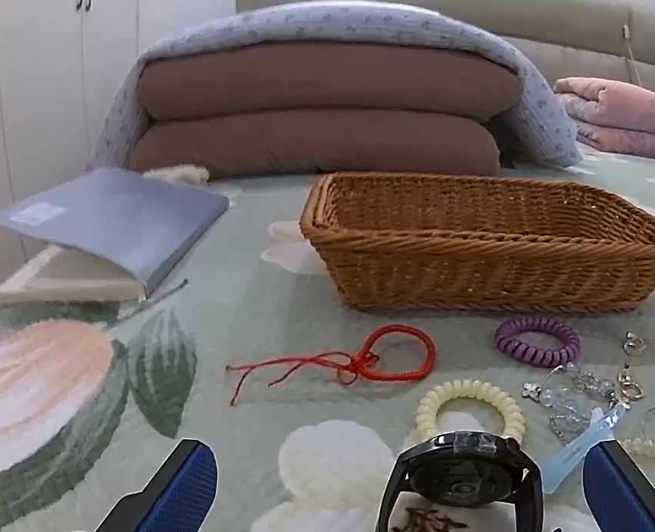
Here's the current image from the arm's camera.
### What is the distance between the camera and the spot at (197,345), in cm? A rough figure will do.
It's roughly 30 cm from the lens.

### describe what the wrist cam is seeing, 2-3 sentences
A bed with a pale green floral cover has an empty brown wicker basket on it, with a blue-grey book or folder to the left. In front of the basket are a red cord bracelet, purple and cream coil bands, some beaded jewelry and a black watch. Folded brown bedding under a patterned quilt sits at the back, with white cabinet doors at the upper left.

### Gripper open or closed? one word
Open

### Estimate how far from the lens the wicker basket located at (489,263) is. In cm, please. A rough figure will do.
It's about 29 cm away.

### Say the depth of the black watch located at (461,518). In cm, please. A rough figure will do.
Its depth is about 17 cm.

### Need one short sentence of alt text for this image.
A robot gripper over a floral bedspread with a wicker basket, a book and small accessories.

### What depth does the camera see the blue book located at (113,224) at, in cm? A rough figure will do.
I'd estimate 42 cm.

